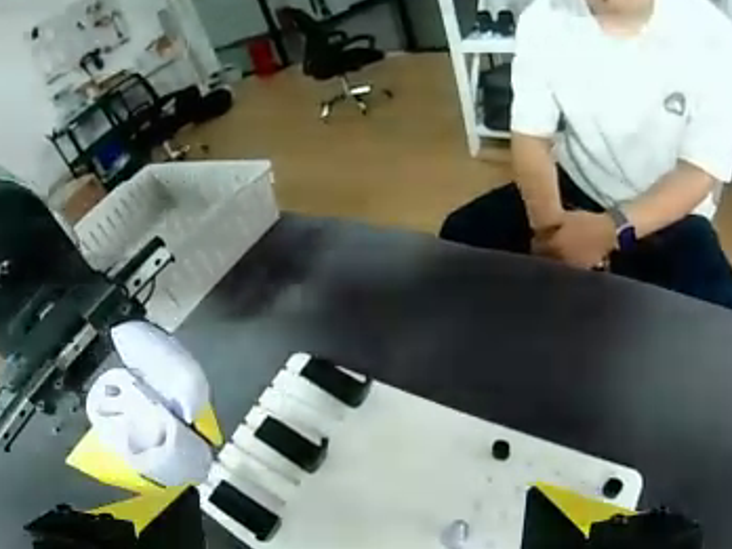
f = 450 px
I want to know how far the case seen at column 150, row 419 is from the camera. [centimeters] 12.5 centimeters
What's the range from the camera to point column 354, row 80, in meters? 3.368 meters
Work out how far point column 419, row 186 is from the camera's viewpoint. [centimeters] 195.8 centimeters
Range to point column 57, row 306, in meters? 0.182 meters
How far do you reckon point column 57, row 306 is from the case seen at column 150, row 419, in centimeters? 10.6 centimeters
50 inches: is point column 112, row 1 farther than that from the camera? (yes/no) Yes
